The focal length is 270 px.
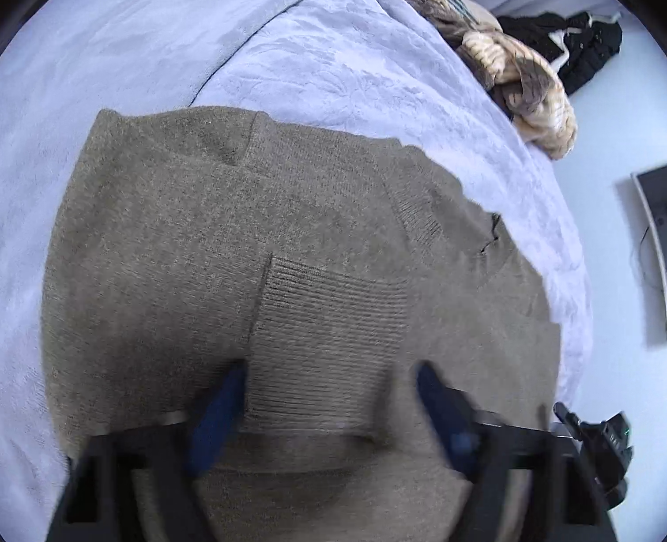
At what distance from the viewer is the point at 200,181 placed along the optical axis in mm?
107

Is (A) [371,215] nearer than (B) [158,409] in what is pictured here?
No

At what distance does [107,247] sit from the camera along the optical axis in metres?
0.081

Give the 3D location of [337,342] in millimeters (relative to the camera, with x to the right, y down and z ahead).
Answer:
(2, 32, 120)

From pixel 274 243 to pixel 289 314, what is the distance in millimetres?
31

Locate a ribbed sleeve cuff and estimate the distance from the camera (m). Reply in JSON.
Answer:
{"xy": [329, 338], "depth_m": 0.119}

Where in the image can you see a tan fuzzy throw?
[527,87]

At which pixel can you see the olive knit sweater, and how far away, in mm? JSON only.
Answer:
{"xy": [161, 254], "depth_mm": 93}

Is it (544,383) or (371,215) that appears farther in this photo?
(544,383)

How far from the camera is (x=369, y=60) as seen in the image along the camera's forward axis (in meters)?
0.203

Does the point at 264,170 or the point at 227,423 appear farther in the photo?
the point at 264,170

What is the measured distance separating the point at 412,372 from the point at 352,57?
0.834 ft

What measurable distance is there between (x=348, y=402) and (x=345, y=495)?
58 millimetres

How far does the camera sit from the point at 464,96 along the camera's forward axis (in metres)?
0.274

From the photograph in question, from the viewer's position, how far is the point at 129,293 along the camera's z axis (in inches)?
3.28

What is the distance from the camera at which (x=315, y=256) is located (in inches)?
4.91

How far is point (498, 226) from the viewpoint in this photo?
22.3 cm

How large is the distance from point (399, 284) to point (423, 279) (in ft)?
0.073

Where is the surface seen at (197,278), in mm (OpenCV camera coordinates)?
(-54, 2, 99)

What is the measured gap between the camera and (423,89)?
0.694 feet
